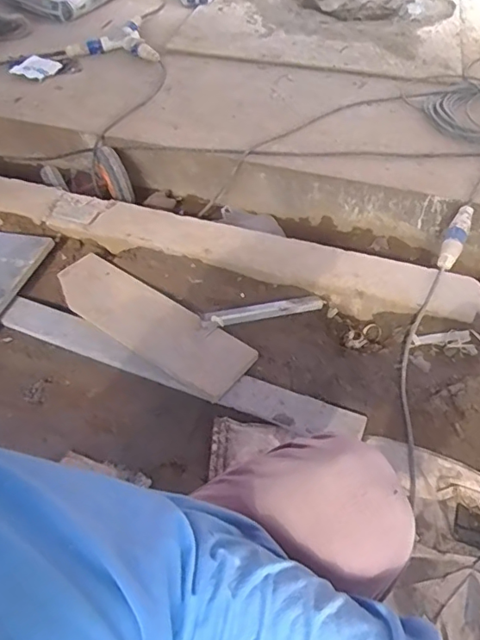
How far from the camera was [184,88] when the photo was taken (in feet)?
5.651

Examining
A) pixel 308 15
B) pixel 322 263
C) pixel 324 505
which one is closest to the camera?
pixel 324 505

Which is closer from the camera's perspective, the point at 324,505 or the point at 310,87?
the point at 324,505

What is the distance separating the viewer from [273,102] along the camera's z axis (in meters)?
1.610

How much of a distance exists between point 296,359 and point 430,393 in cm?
27.0

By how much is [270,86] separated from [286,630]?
1.685 meters

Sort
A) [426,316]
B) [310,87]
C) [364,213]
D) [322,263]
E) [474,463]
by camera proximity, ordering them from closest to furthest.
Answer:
[474,463] < [426,316] < [322,263] < [364,213] < [310,87]

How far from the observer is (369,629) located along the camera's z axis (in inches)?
12.43

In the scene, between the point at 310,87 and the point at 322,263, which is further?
the point at 310,87

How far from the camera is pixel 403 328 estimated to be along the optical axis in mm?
1062

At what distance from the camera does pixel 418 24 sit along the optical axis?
1898 millimetres

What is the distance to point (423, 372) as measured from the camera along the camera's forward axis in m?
0.984

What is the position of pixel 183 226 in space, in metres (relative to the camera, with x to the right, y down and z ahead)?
(-0.135, -0.236, 1.226)

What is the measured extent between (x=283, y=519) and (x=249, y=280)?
821 mm

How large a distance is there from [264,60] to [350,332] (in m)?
1.189

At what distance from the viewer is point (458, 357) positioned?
1013 millimetres

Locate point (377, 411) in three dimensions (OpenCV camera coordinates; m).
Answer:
(0.260, 0.169, 0.930)

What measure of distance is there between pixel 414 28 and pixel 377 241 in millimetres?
1035

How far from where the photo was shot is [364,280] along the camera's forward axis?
1079mm

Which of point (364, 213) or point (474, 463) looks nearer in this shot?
point (474, 463)

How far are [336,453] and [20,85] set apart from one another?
1.933 metres

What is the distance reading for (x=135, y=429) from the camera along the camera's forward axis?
0.948m

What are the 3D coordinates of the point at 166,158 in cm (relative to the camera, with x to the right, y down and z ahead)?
(-22.8, -51.7, 156.0)
